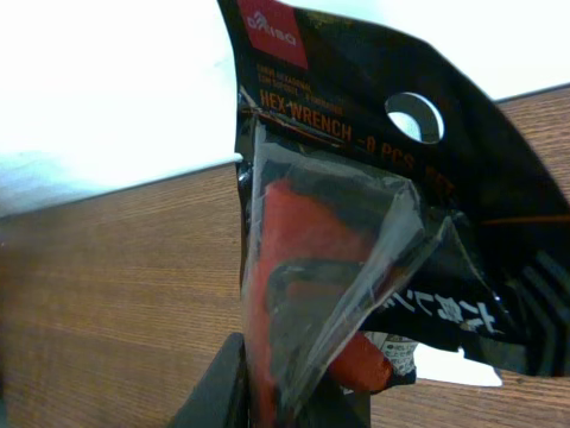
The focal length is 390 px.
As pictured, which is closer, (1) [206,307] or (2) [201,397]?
(2) [201,397]

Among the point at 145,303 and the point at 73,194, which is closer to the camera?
the point at 145,303

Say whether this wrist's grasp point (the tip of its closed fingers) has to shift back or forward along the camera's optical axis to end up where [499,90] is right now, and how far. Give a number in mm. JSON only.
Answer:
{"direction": "forward", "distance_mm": 114}

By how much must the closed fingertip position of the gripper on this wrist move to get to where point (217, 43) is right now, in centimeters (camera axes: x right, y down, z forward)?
(-2.9, -12.0, 9.7)

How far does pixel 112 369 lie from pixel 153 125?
0.715ft

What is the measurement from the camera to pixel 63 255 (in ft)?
1.438

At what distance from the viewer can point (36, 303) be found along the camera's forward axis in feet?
1.456

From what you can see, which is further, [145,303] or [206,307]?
[145,303]

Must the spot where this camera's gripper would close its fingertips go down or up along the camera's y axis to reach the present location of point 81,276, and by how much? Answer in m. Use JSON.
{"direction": "down", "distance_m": 0.033}

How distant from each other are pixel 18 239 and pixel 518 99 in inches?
23.65

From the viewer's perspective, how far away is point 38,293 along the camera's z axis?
0.449 m

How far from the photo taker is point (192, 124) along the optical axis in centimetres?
27.2

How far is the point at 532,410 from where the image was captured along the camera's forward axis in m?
0.169

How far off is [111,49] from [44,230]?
0.376m

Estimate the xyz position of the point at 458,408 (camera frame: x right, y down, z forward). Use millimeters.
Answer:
(81, 91, 184)

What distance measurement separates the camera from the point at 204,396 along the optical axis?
6.3 cm

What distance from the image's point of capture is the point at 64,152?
0.337 m

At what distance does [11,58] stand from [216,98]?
121 mm

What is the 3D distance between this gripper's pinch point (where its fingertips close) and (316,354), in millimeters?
40

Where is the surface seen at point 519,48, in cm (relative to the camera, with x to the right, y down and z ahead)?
(11.0, -7.8, 18.6)

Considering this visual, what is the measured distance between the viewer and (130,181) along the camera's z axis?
0.390 meters

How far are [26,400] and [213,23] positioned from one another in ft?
1.446

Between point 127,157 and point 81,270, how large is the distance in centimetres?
15.6

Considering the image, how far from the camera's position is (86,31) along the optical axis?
19.1cm

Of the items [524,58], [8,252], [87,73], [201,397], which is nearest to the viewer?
[201,397]

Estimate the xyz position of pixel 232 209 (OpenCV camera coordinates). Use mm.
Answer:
(-42, -3, 303)

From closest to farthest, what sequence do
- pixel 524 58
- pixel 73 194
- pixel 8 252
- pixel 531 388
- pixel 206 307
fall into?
pixel 531 388 < pixel 524 58 < pixel 206 307 < pixel 73 194 < pixel 8 252
